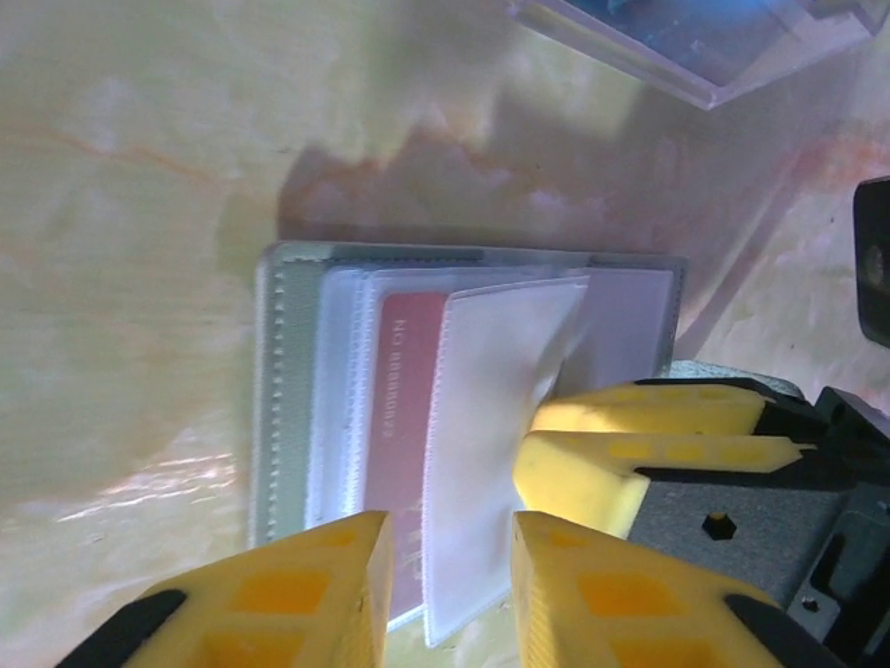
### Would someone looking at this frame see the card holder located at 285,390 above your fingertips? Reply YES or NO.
YES

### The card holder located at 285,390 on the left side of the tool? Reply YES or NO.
YES

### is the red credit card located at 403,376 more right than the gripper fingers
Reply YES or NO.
NO

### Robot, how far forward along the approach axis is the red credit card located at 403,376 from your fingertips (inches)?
1.3

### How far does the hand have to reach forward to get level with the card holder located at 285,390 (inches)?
0.8

